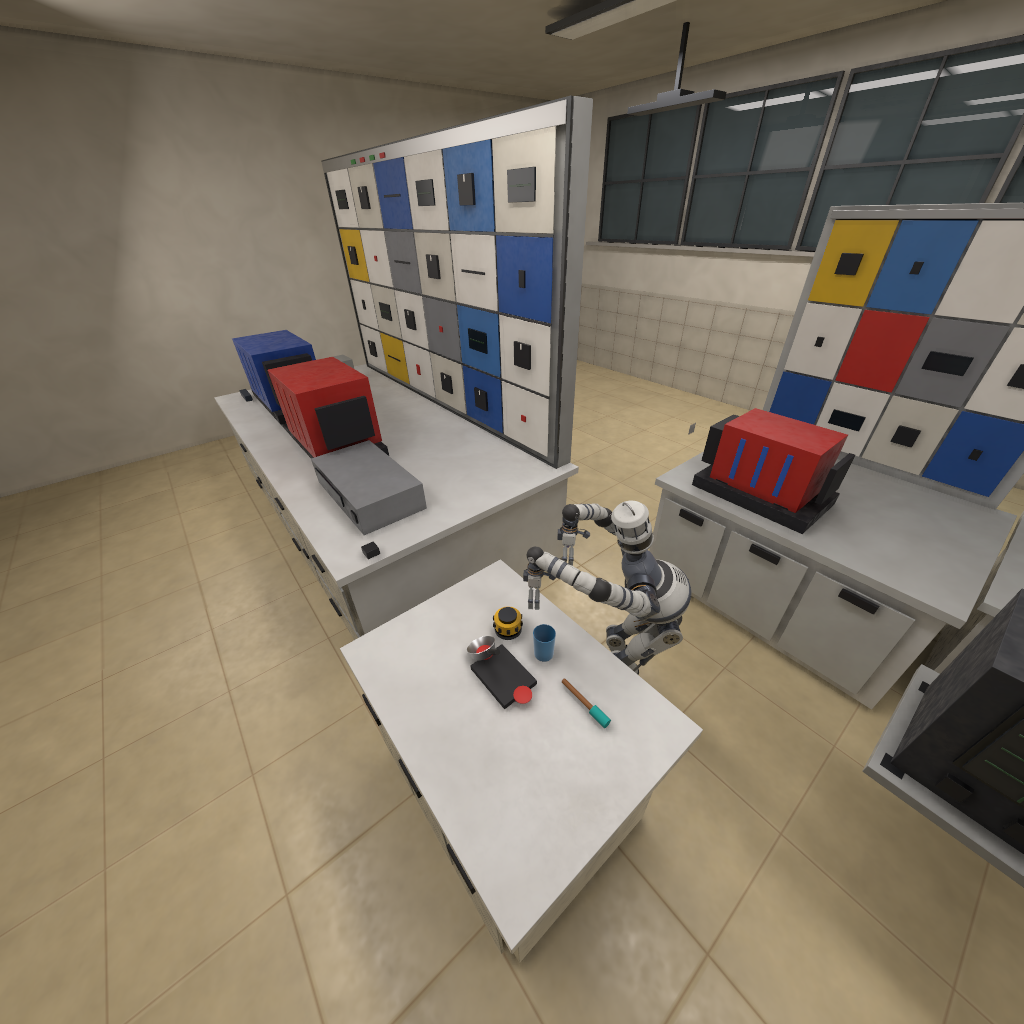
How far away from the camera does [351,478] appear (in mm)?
2525

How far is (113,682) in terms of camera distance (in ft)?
8.590

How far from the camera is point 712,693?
8.071 ft

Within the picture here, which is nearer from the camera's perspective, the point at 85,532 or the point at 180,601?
the point at 180,601

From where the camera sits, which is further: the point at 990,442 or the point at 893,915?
the point at 990,442

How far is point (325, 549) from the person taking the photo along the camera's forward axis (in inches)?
89.74

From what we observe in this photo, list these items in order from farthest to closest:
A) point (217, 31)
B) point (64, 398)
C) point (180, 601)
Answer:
point (64, 398), point (217, 31), point (180, 601)

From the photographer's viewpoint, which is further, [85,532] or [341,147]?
[341,147]

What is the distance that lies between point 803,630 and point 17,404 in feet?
22.997

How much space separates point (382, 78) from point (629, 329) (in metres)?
4.338

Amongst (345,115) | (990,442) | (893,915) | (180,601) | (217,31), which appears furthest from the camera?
(345,115)

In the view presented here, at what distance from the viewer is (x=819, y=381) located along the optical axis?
9.436 ft

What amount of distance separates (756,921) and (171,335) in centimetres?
664.1

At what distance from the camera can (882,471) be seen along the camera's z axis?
280.9 centimetres

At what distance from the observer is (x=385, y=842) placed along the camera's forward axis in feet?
6.300

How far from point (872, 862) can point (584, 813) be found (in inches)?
60.70

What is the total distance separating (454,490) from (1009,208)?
309.7cm

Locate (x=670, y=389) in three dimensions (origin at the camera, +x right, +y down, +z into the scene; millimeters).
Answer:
(2406, -1860, 6451)

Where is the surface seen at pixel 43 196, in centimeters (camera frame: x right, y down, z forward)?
(-413.3, -278.3, 374.8)

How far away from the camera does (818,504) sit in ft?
7.916

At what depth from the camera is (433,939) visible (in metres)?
1.661

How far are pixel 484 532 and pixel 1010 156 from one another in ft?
16.950

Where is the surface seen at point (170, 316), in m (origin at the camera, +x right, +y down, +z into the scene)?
(-3.710, -2.124, 4.616)
